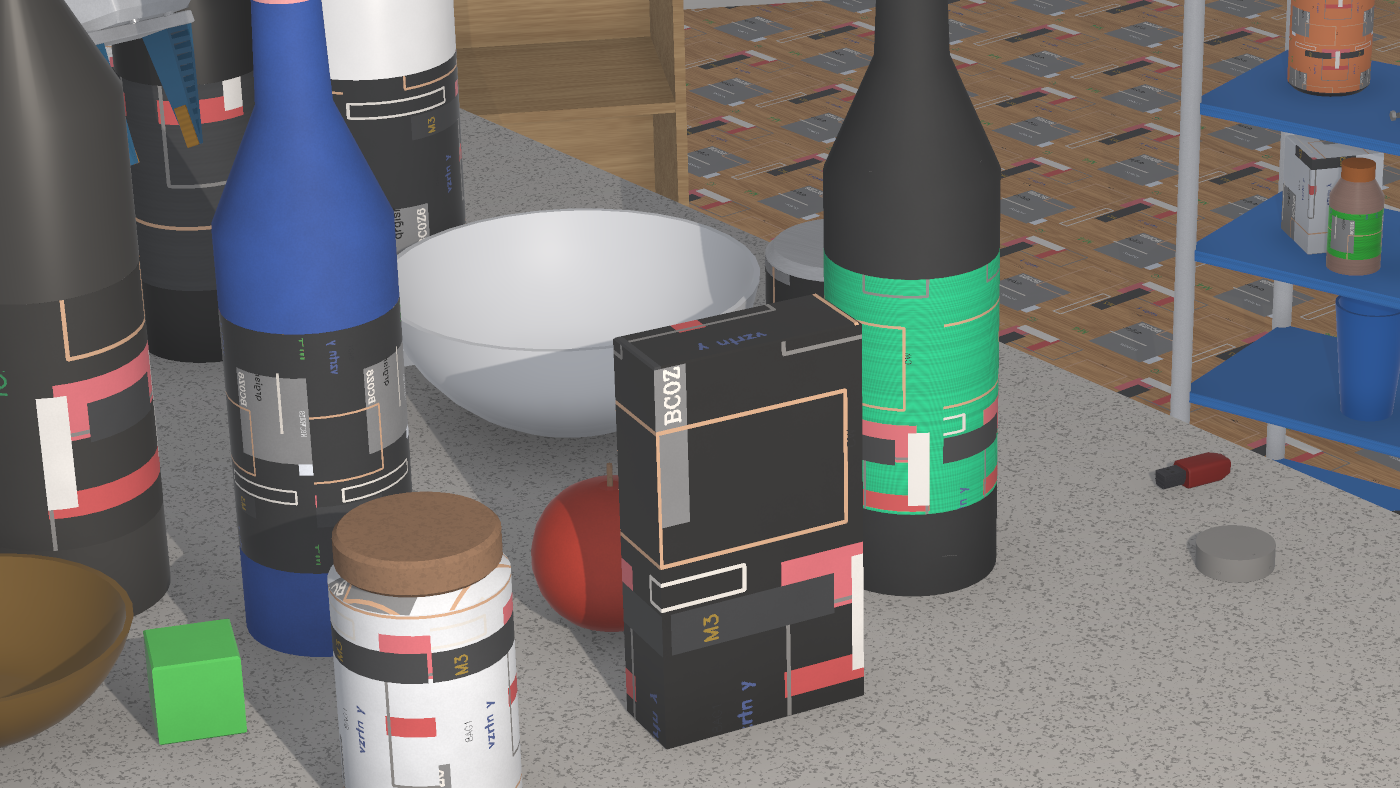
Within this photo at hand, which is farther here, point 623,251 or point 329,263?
point 623,251

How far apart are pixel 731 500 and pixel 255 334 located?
0.214 meters

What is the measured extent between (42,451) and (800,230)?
0.375 m

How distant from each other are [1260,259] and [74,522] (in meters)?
1.806

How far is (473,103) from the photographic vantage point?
346.4 centimetres

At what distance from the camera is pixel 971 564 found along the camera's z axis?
1.500m

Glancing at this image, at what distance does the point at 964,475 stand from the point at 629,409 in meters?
0.202

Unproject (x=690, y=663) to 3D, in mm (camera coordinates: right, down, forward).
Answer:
(-4, 108, 1367)

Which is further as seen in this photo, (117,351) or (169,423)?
(169,423)

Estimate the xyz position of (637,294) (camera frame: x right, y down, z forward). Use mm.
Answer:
(-32, -51, 1746)

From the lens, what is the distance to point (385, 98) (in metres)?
1.685

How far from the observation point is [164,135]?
5.597 feet

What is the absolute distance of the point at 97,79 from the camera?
1415 mm

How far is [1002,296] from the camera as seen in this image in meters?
3.792

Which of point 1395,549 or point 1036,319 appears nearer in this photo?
point 1395,549

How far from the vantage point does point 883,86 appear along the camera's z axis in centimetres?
142.5

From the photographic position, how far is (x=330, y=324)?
1.398 meters
